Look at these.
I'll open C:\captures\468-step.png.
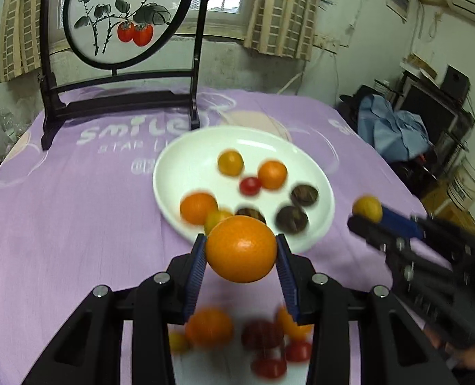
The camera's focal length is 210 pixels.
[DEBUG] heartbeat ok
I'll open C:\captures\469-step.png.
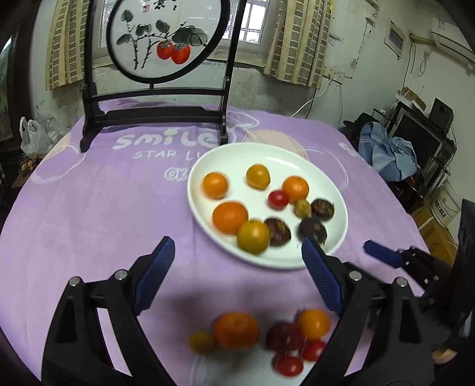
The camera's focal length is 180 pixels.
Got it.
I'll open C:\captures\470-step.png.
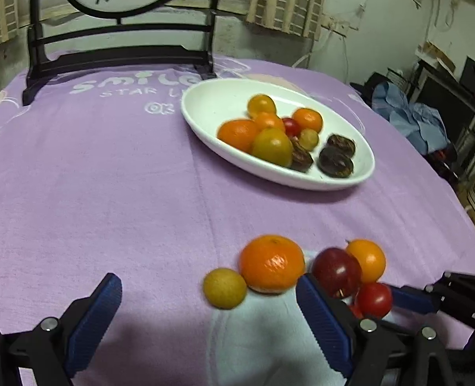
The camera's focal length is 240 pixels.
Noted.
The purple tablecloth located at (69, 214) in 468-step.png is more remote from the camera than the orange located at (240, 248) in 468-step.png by 12 cm.
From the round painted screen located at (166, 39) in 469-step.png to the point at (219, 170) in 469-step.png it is 29 cm.
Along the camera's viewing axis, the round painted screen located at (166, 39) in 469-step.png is 25 cm out.
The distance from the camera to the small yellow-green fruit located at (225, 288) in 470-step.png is 13 cm.
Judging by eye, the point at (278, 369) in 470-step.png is 12 cm from the camera.
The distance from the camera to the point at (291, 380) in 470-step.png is 11 cm.
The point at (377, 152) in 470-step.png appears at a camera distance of 35 cm.
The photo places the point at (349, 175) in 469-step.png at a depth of 38 cm.
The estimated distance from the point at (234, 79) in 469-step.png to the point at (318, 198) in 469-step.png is 87 cm.
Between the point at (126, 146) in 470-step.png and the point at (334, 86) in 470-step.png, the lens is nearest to the point at (126, 146) in 470-step.png.
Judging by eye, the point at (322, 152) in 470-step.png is 26 cm from the camera.
